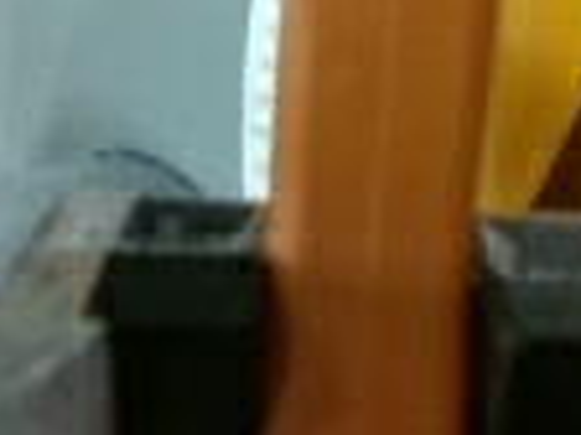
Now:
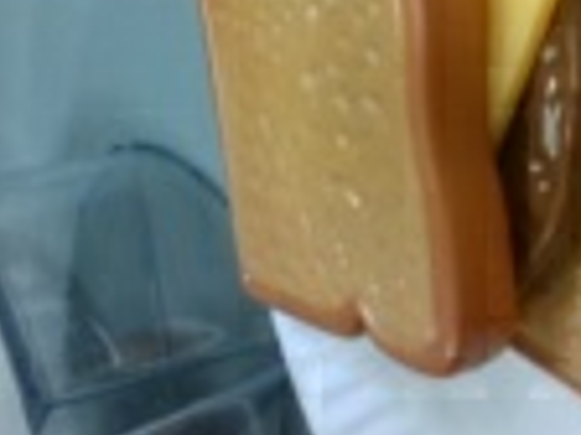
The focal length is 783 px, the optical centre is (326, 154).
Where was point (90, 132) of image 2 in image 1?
[74, 135]
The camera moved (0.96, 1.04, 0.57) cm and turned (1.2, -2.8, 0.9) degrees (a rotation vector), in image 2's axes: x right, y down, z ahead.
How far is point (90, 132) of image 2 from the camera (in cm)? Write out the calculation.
In image 1: (74, 135)
Lens distortion: small
Without the rotation = (74, 135) rotated by (-1.2, 2.8, -0.9) degrees = (116, 155)
Shift in x = 116 - 90 = 26 px
Pixels from centre = 116 - 326 = -210 px
Depth = (focal length × move right - pixels from centre × move ahead) / shift = (783 × 0.96 - (-210) × 0.57) / 26 = (751.68 - (-119.7)) / 26 = 871.38 / 26 = 33.5 cm
